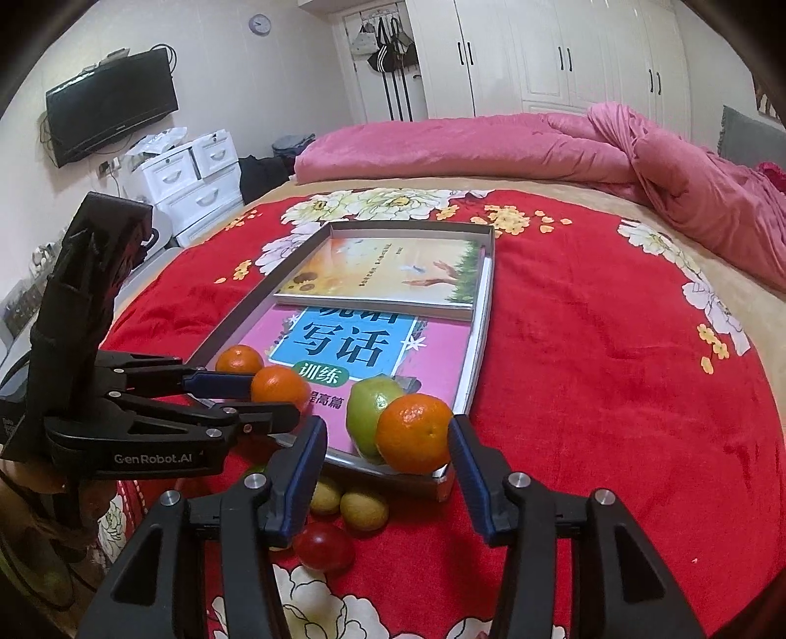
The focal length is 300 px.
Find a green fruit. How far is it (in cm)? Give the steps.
Position in the image: (369, 395)
Endpoints: (358, 451), (382, 375)
Apparent size = sqrt((382 - 358)^2 + (451 - 375)^2) = 80 px
Physical size ≈ 4.5 cm
Depth = focal length * physical size / apparent size = 300 * 4.5 / 80 = 16.9 cm
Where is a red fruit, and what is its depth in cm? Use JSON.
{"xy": [323, 546], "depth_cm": 12.5}
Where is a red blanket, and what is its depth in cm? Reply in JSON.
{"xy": [620, 378], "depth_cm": 17.6}
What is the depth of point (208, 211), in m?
1.195
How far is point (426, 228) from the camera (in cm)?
35.1
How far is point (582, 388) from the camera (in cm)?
17.8
